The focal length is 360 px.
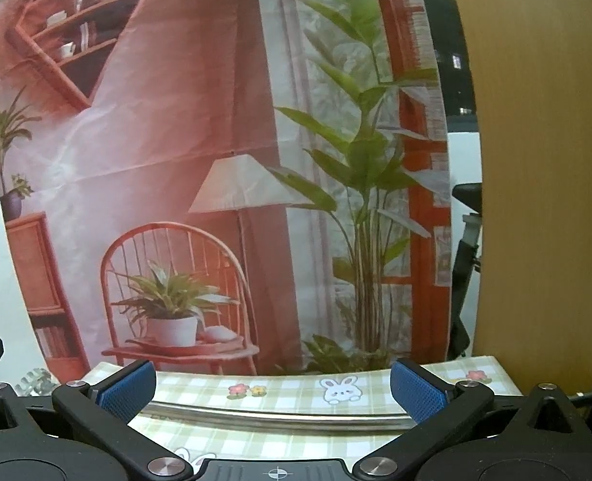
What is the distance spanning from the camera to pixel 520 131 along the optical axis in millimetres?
525

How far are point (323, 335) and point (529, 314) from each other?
0.503 metres

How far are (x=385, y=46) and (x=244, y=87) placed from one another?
0.336 m

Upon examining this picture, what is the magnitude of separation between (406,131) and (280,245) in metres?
0.396

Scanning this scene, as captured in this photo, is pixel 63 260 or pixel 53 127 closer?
pixel 53 127

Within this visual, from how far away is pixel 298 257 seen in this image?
0.845 metres

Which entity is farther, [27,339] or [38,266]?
[27,339]

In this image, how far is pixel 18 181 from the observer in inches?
32.32

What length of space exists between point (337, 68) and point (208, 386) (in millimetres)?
741

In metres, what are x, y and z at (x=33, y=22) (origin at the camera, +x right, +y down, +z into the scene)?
(-0.763, -0.690, 0.720)

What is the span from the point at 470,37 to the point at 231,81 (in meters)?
0.519

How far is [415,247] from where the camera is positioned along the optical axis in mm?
826

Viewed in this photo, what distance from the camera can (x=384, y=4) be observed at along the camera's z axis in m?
0.701

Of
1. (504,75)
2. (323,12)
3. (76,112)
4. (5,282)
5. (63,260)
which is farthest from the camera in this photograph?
(5,282)

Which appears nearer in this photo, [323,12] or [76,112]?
[323,12]

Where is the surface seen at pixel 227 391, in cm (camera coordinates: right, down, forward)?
(-13.4, 29.7, 66.0)

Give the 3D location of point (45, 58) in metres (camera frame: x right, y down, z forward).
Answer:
(-0.691, -0.545, 0.748)

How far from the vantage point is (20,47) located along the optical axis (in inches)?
29.07

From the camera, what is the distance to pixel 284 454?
1.578 feet

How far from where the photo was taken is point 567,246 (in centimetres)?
48.4

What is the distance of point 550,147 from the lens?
479 millimetres

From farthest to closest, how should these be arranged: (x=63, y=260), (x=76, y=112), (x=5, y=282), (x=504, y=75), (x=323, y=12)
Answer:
(x=5, y=282)
(x=63, y=260)
(x=76, y=112)
(x=323, y=12)
(x=504, y=75)

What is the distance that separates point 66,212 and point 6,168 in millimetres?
286
